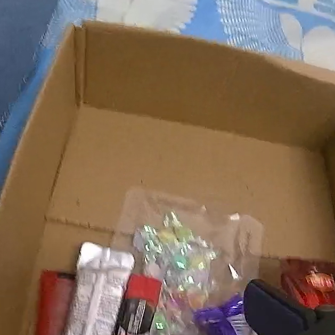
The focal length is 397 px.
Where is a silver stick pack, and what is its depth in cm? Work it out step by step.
Location: (88, 315)
Opposite edges: (68, 315), (115, 328)
Apparent size = √((115 − 68)² + (328 − 315)²) = 49 px
Real size ≈ 3.5 cm
Distance from the camera = focal length × real size ÷ apparent size = 397 × 3.5 ÷ 49 = 28.4 cm
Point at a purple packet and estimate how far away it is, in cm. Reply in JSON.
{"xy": [221, 329], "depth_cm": 25.7}
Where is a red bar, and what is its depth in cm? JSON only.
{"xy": [50, 319], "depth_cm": 27.4}
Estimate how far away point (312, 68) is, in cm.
31.6
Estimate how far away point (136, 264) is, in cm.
30.9
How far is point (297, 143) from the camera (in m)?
0.39
